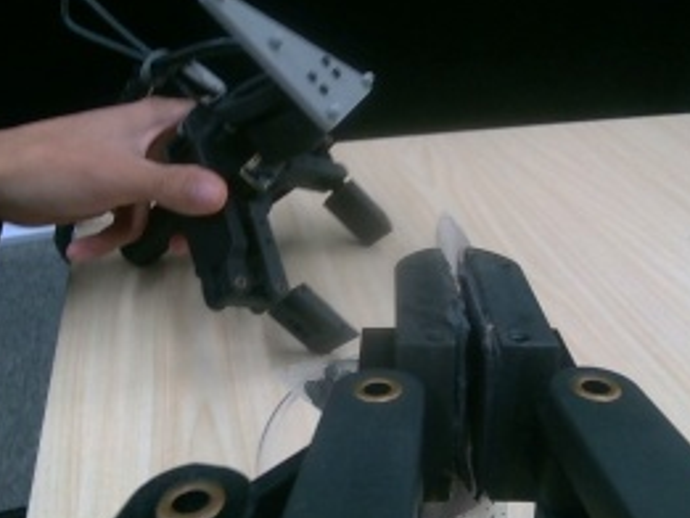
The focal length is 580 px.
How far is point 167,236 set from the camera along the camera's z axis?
1.071 ft

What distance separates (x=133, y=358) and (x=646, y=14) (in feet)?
3.100

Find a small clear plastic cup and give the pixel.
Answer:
[294, 429]

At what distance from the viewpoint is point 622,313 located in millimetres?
313

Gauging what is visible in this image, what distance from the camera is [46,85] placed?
754mm

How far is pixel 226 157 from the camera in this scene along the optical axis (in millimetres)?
270

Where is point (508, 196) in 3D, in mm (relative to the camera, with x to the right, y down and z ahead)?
(119, -45, 407)

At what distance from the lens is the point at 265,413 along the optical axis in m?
0.265

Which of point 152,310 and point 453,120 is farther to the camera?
point 453,120

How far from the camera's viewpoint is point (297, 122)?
253 millimetres

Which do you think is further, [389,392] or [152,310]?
[152,310]

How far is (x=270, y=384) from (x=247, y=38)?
6.06 inches

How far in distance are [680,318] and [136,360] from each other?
292mm

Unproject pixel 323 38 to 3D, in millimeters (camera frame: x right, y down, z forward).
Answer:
(-27, -298, 778)

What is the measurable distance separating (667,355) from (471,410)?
0.256m

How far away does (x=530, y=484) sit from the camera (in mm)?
79

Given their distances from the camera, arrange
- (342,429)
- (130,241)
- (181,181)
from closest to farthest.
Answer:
1. (342,429)
2. (181,181)
3. (130,241)

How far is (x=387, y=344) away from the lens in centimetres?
8.8
